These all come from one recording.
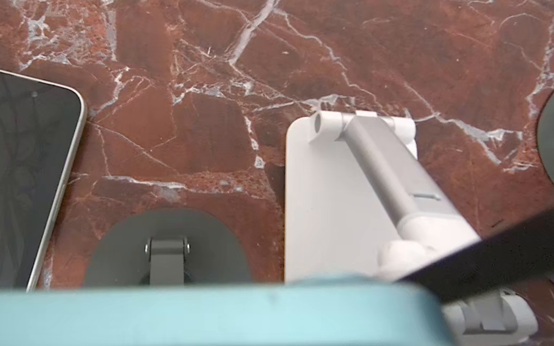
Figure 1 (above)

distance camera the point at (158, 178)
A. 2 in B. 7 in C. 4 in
B

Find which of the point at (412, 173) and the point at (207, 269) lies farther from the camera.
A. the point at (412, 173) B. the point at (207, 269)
B

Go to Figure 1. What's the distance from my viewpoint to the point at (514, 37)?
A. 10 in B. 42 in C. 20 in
A

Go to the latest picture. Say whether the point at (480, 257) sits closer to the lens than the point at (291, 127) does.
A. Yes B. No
A

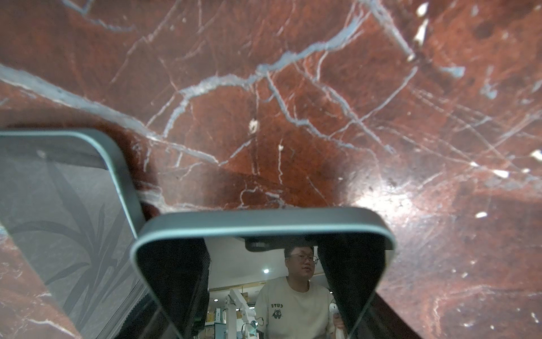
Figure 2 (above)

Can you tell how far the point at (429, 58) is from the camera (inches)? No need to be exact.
2 in

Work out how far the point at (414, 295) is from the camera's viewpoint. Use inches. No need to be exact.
4 in

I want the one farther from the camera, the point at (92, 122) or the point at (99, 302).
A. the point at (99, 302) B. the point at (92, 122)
A

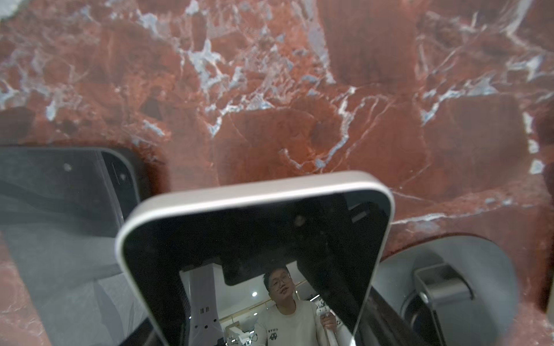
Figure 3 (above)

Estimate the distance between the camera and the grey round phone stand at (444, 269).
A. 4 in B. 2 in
A

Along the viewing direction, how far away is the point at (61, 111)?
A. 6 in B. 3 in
B

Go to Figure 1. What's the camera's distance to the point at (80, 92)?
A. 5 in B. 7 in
B

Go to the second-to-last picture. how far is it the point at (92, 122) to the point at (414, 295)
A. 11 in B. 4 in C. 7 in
C

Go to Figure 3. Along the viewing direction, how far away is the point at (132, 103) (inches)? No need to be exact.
3 in

